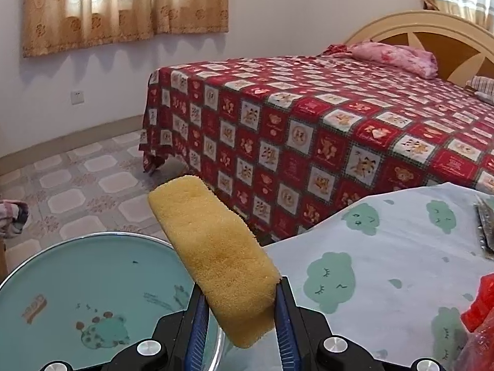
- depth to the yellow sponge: 120 millimetres
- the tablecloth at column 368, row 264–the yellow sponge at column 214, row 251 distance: 201 millimetres
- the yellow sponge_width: 30 millimetres
